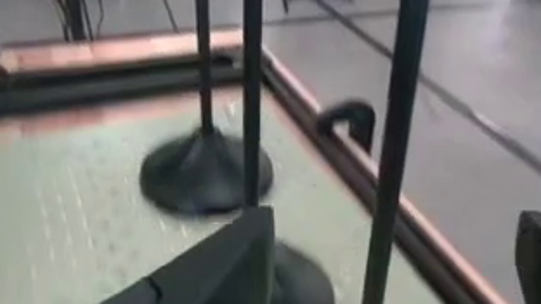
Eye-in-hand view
Question: How far away from the viewer does the spot at pixel 39,233 sit?
Answer: 0.48 m

Question: Check whether the spot at pixel 472,59 lies at a greater depth than the spot at pixel 465,284. Write 1 for yes and 0 for no.
Answer: 1

Question: Tell me the distance between the camera and the spot at pixel 30,37.
Answer: 2.93 m

Question: How long would a straight line from the spot at pixel 515,105 to the spot at pixel 465,284 be?
Answer: 2.27 m

